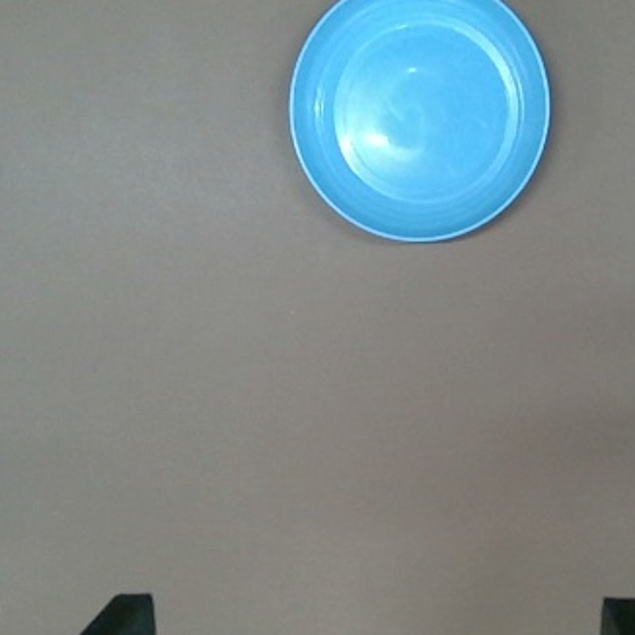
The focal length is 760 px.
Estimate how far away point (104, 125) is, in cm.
61.2
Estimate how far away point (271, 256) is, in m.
0.625
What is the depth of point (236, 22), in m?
0.595
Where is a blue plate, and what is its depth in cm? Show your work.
Location: (419, 108)
Edge pixels: (289, 107), (550, 107)
Size in the image = 550 - 289 = 261 px
Physical size ≈ 20.1 cm
Distance = focal length · physical size / size in the image = 760 · 20.1 / 261 = 58.5 cm
